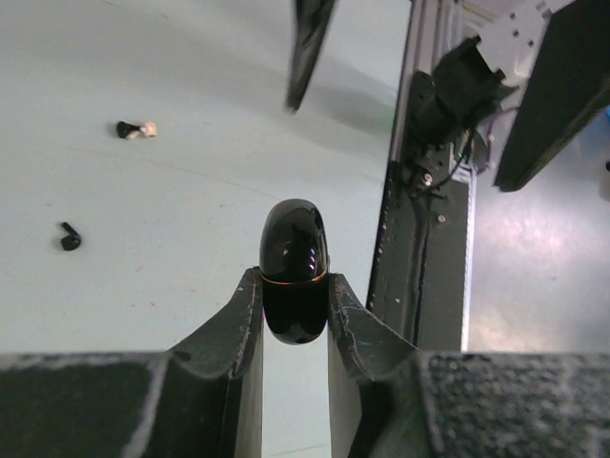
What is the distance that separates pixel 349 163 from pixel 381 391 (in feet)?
1.629

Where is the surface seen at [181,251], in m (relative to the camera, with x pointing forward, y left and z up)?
(0.423, 0.127, -0.023)

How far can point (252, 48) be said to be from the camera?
0.542 m

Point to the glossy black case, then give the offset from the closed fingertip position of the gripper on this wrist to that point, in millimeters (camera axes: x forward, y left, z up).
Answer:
[292, 239], offset (-19, 3, 16)

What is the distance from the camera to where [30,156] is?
411 mm

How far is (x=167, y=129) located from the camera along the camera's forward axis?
0.466 metres

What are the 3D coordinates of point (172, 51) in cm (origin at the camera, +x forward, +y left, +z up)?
(50.3, 16.4, 21.9)

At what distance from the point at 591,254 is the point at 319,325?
61.8cm

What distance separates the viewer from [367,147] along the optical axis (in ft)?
1.777

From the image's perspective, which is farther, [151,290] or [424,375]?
[151,290]

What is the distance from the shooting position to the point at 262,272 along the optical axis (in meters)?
0.129

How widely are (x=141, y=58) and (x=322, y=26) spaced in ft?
1.416

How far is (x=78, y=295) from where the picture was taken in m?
0.380

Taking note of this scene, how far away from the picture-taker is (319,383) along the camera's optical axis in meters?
0.418

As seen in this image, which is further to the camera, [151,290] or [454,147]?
[454,147]

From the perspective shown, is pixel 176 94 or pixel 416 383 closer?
pixel 416 383

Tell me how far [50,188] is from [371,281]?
35.3 cm

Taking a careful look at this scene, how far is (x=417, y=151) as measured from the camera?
551mm
